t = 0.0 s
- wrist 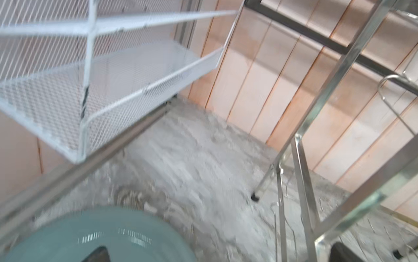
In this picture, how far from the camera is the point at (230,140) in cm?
50.6 cm
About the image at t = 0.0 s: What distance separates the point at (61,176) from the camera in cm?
32.7 cm
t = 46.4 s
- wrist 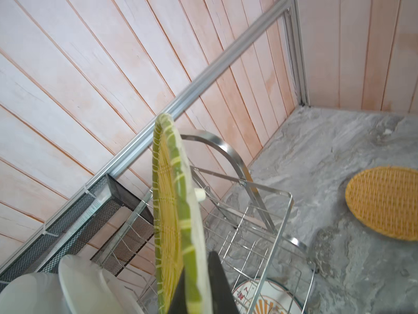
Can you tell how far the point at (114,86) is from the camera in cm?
39.7 cm
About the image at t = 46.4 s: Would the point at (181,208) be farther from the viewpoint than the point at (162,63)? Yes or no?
no
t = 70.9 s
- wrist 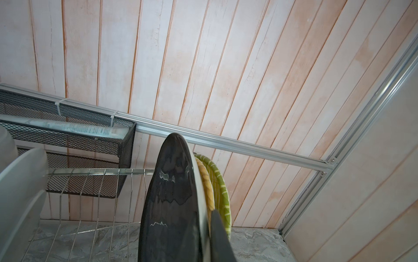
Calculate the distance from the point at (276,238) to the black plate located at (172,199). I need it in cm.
74.4 cm
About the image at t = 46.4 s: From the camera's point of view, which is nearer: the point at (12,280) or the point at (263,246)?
the point at (12,280)
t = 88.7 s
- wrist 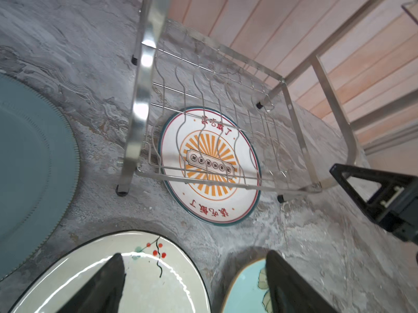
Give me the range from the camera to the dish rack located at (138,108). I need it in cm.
12.5 cm
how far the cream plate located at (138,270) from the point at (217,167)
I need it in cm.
19.0 cm
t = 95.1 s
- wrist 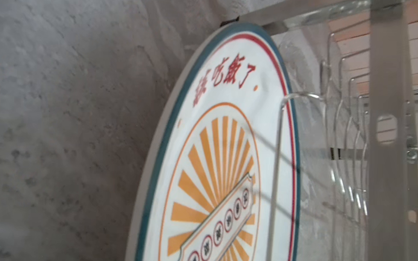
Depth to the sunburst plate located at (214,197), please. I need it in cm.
16.0 cm
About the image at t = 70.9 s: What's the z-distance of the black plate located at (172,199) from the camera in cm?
14.5 cm
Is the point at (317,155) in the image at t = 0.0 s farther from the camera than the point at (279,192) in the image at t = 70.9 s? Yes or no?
no
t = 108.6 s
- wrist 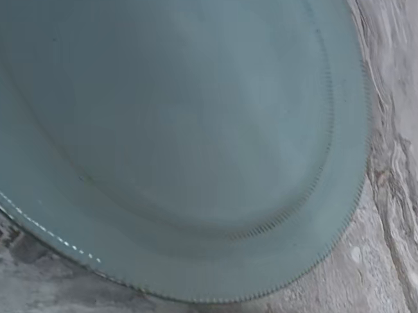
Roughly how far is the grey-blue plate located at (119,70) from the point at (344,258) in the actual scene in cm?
15.6 cm
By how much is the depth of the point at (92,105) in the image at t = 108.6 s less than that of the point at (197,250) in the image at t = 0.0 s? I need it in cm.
11.1 cm
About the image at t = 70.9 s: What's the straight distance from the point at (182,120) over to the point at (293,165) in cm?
47.9 cm
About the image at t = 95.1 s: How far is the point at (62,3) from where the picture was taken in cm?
9.2 cm
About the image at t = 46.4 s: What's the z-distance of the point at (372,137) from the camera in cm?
55.0 cm
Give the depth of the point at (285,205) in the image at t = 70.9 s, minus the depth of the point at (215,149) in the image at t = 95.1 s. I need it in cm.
52.9 cm
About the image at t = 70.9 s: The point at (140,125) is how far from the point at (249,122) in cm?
33.1 cm
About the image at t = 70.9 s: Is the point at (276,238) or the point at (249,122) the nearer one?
the point at (249,122)
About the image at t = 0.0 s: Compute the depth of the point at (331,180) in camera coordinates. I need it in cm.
54.9 cm
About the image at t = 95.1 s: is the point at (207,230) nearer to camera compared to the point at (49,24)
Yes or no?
no
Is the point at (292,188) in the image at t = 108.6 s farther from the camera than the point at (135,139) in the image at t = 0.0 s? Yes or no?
no
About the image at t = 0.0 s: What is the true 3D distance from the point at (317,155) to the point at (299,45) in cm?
25.4 cm
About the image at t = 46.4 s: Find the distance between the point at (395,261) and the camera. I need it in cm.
36.9 cm
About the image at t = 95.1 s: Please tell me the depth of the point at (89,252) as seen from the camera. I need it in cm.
10.2 cm
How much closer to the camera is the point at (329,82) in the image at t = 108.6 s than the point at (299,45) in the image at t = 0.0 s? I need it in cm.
17.8 cm
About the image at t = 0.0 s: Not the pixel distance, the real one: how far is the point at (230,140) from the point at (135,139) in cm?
20.4 cm
